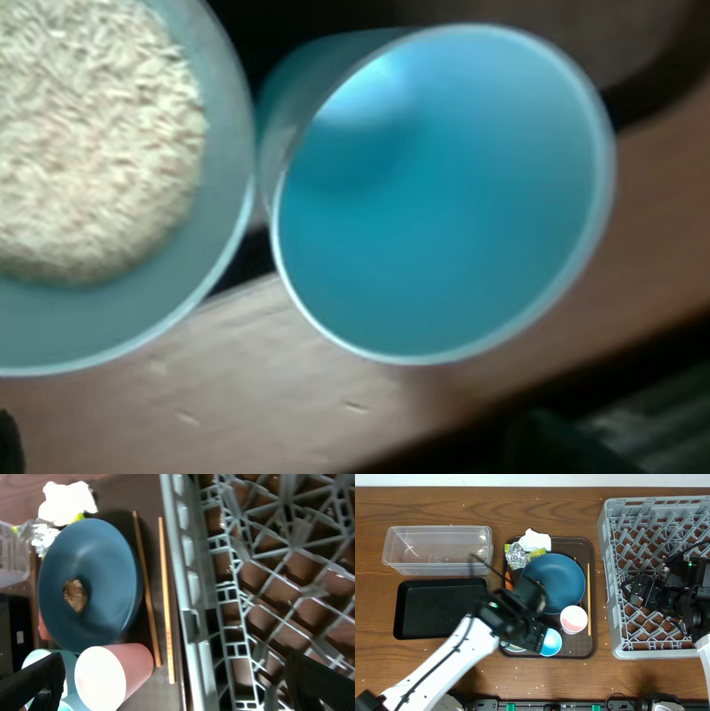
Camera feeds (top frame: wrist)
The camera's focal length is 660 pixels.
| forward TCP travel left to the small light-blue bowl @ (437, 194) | 10.9 centimeters |
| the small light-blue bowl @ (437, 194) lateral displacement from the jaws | 5.2 centimeters to the right |
